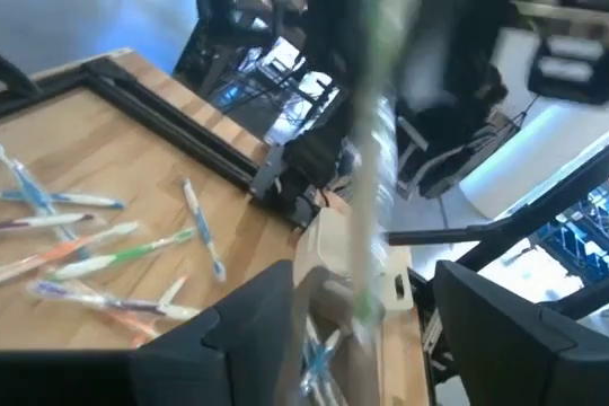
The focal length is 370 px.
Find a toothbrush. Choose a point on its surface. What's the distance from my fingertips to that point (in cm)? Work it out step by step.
Where the fingertips would meet: pixel (371, 270), depth ≈ 11.0 cm
Toothbrush: pixel (78, 270), depth ≈ 38.1 cm
Ahead = object depth − fingertip depth = 38.1 − 11.0 = 27.1 cm
Right of the fingertips ≈ -28.3 cm
Down from the fingertips ≈ 4.8 cm
Distance = √(ahead² + right² + down²) = √(27.1² + (-28.3)² + 4.8²) = 39.5 cm
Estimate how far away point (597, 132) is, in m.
3.960
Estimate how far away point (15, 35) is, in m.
1.712
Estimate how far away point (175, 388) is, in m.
0.041
